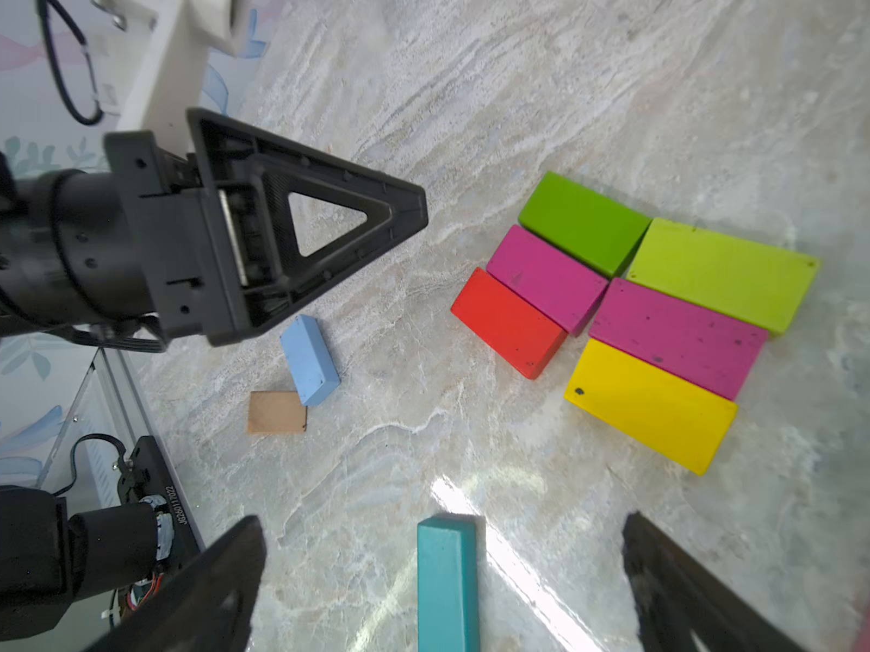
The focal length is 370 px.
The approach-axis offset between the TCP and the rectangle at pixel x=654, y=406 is 6 centimetres.
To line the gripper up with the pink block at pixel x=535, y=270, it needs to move 4 centimetres right.
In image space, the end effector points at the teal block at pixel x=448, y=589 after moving down.
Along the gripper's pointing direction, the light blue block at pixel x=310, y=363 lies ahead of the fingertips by 16 centimetres.
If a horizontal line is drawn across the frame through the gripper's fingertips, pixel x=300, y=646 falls below it.
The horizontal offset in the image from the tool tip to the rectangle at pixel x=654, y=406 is 9 centimetres right.
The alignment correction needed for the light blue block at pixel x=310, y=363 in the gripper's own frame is 10 centimetres left and 5 centimetres down.
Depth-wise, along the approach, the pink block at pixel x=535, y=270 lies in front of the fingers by 12 centimetres.
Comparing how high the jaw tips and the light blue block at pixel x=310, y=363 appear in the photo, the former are lower.
